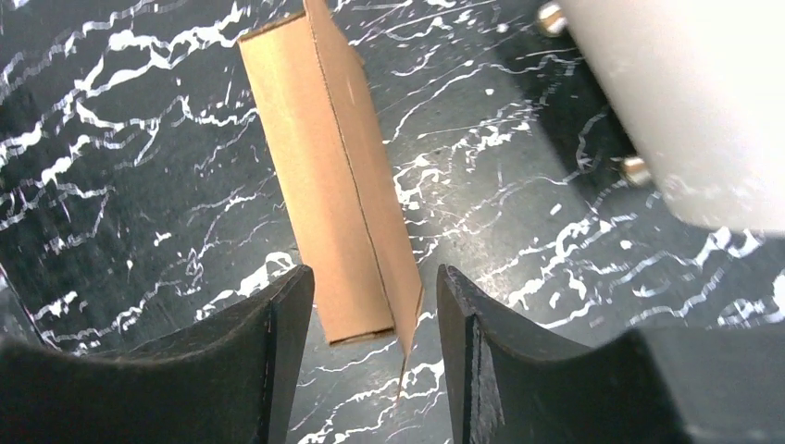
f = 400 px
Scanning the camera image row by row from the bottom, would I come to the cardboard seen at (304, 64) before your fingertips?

no

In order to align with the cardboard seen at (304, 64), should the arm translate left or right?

left

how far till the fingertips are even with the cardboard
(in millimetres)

125 millimetres

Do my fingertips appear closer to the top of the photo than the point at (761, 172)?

no

